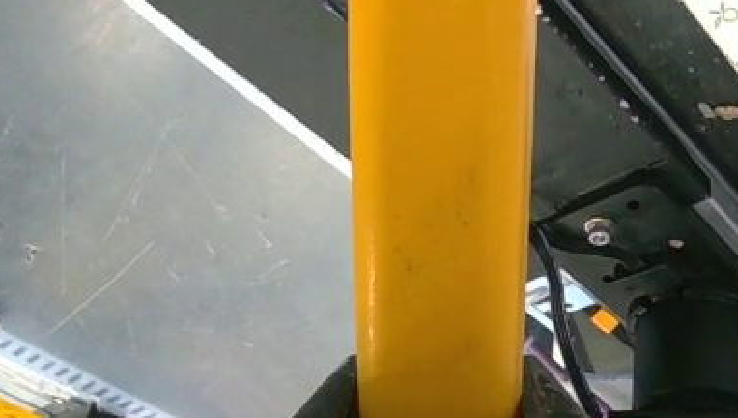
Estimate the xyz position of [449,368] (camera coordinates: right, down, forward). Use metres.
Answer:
(0.010, 0.020, 0.105)

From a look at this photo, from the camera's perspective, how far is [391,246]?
102mm

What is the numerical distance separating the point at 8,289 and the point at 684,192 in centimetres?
42.2

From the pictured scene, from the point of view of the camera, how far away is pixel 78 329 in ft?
1.897

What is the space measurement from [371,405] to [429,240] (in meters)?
0.024

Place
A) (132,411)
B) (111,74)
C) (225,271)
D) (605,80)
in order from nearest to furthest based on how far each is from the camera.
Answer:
1. (605,80)
2. (111,74)
3. (225,271)
4. (132,411)

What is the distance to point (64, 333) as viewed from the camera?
0.589 metres

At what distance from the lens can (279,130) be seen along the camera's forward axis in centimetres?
38.4

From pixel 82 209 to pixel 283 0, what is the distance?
0.662ft

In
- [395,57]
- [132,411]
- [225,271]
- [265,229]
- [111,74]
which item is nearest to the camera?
[395,57]

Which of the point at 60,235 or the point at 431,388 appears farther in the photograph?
the point at 60,235

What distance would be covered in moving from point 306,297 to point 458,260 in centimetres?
39.3

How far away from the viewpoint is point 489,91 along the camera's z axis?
9.6 cm

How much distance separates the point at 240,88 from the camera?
369 mm

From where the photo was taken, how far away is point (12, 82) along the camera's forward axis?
39.8 centimetres

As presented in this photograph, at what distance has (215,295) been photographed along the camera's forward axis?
0.509 metres

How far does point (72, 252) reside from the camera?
502 mm

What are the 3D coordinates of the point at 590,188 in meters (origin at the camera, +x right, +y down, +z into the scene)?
(0.100, -0.009, 0.372)

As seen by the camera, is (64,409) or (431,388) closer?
(431,388)

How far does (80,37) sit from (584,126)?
214 mm

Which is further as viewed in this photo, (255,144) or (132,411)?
(132,411)

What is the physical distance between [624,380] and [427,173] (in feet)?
1.415

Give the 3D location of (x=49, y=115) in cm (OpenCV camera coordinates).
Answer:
(-14.9, -4.3, 41.0)
